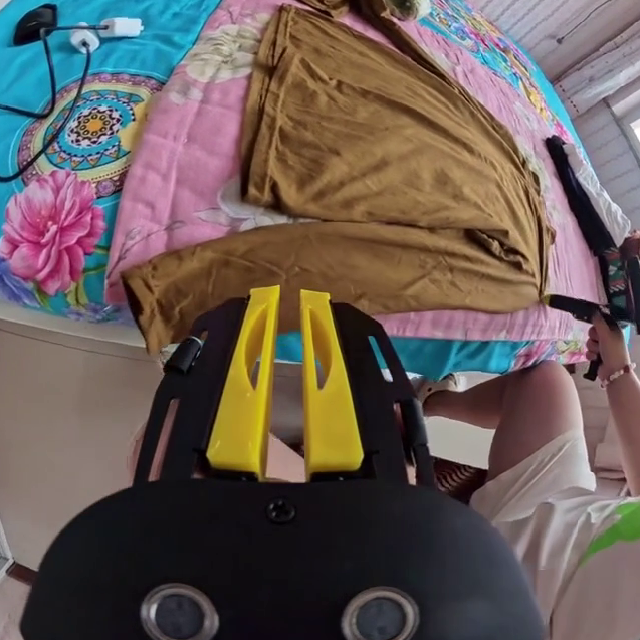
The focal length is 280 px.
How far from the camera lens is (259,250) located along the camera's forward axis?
0.760 ft

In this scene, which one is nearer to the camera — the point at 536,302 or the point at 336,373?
the point at 336,373

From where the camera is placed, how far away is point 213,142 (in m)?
0.216

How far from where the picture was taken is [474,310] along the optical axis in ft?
1.139

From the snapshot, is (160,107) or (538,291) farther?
(538,291)

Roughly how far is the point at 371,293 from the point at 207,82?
288mm

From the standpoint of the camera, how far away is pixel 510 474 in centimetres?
37.2

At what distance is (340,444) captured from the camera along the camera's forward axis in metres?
0.068

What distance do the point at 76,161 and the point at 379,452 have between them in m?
0.314

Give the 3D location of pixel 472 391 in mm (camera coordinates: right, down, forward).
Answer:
(414, 199, 701)

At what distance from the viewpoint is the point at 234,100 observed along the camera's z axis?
0.225 metres

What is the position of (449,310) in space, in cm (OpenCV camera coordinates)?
(16.0, -0.8, 33.0)

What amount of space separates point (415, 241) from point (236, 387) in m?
0.275

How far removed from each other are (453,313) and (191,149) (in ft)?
1.125

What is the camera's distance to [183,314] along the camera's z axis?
0.211 metres

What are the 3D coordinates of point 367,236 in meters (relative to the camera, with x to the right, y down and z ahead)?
(0.048, -0.082, 0.272)

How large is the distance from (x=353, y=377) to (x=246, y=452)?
38 mm

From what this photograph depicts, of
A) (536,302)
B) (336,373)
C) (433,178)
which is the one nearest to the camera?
(336,373)

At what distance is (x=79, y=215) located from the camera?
6.95 inches

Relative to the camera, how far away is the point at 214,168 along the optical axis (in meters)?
0.217

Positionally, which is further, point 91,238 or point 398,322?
point 398,322

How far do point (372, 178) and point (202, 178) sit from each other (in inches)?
7.04

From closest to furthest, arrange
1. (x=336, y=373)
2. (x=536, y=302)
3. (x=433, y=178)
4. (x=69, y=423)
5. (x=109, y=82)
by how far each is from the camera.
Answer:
(x=336, y=373) < (x=109, y=82) < (x=433, y=178) < (x=536, y=302) < (x=69, y=423)
